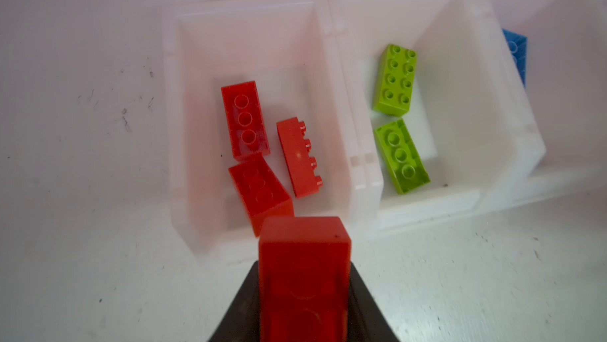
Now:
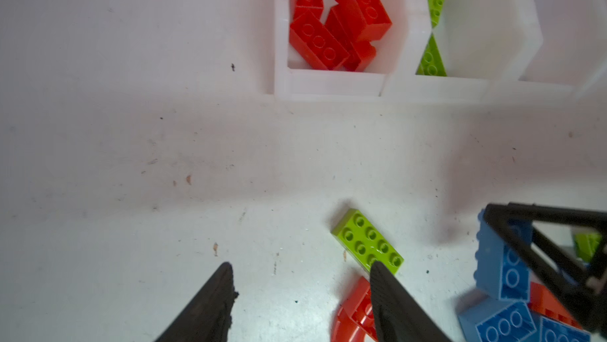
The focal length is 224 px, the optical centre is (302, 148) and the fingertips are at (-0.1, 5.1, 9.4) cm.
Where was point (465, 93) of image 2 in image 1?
[453, 210]
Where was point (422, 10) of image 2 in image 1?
[368, 155]
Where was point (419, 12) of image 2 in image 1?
[365, 158]
